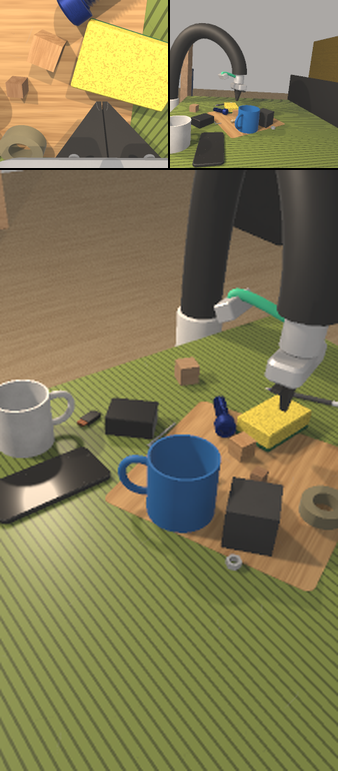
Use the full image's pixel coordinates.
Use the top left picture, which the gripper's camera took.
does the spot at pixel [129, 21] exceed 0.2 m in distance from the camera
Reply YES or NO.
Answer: NO
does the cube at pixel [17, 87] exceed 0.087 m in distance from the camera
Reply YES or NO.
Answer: YES
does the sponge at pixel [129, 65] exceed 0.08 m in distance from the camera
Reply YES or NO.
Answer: YES
